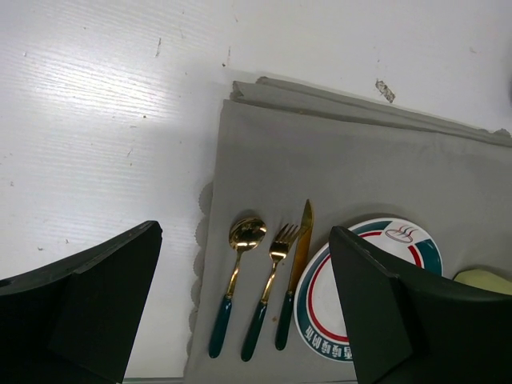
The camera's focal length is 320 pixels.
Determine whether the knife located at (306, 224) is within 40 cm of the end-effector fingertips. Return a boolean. true
